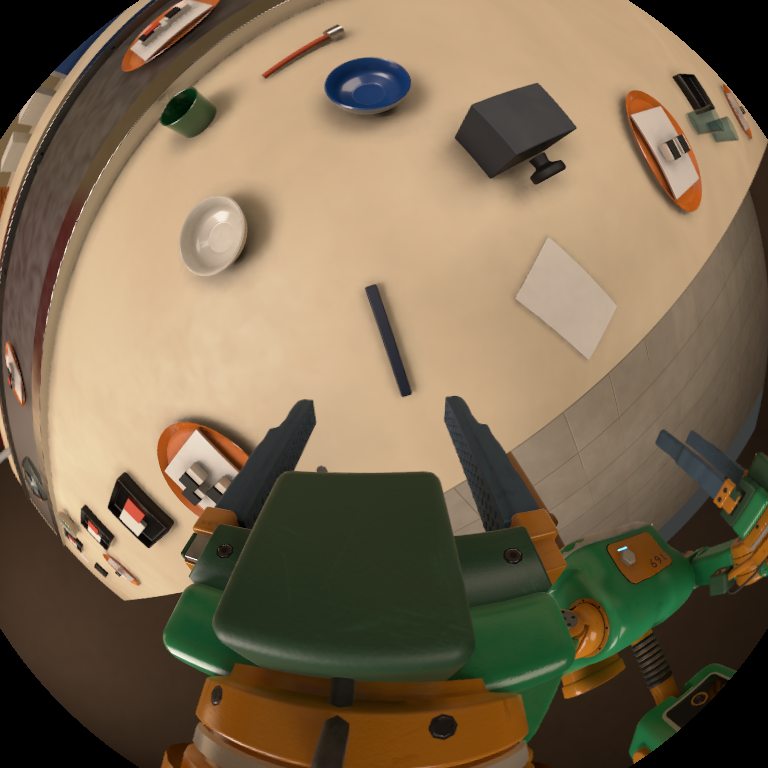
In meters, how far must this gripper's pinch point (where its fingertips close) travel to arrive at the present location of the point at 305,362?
0.20

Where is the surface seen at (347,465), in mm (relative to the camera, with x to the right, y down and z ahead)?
(-54, 120, 391)

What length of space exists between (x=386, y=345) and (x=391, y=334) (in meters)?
0.01

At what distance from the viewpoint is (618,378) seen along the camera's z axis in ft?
4.21

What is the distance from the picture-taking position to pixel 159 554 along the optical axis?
0.57 meters

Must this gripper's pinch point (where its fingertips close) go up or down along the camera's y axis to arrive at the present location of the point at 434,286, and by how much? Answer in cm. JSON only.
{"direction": "up", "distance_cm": 12.9}

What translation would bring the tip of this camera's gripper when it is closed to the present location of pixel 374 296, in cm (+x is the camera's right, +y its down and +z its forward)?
(-0.8, -11.3, 12.6)

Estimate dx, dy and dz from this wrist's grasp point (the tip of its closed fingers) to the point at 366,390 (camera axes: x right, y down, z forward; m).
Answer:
(-0.019, -0.008, 0.180)

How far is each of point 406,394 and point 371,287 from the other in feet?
0.44

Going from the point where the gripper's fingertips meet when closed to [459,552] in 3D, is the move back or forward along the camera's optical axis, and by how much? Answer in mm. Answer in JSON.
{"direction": "back", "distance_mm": 116}

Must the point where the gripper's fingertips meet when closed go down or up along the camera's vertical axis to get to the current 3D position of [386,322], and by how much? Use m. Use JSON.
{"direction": "up", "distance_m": 0.086}

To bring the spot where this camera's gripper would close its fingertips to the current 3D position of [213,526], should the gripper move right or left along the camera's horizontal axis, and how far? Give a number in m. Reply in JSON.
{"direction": "left", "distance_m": 0.049}

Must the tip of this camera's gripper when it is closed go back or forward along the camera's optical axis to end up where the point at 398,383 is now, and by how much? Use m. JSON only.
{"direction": "forward", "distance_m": 0.163}

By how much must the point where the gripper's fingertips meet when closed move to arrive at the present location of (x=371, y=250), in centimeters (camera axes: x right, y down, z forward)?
(-1.1, -16.8, 11.8)

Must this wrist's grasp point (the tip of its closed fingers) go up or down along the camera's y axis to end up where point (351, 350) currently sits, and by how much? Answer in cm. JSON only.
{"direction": "up", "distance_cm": 5.7}

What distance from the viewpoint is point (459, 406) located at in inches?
5.82

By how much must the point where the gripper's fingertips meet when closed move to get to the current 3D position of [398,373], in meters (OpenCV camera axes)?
(0.020, -0.029, 0.159)

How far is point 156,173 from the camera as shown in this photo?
22.4 centimetres

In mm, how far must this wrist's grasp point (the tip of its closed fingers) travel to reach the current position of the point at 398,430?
207
